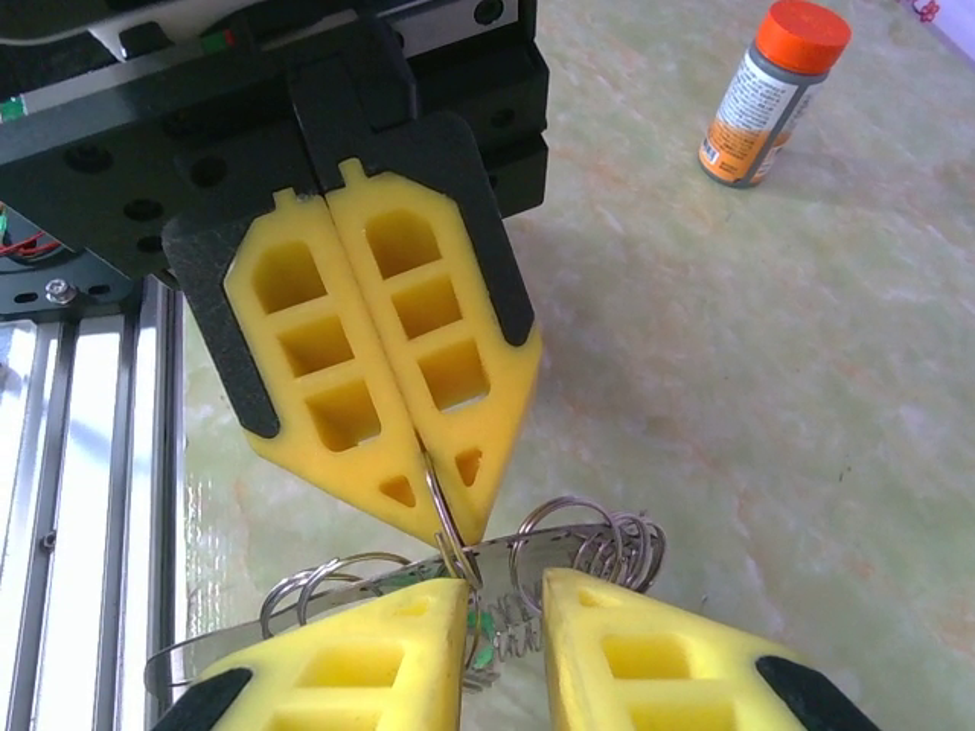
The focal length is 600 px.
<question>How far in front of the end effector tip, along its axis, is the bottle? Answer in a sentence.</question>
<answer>The fingertips would draw level with the bottle after a forward move of 32.6 cm.</answer>
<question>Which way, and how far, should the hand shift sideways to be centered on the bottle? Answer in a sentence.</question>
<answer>The side offset from the fingertips to the bottle works out to 17.8 cm right.</answer>
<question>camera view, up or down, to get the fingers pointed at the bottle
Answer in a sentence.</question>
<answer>Per the wrist feed, pointing the jaws at the bottle needs a move up.</answer>
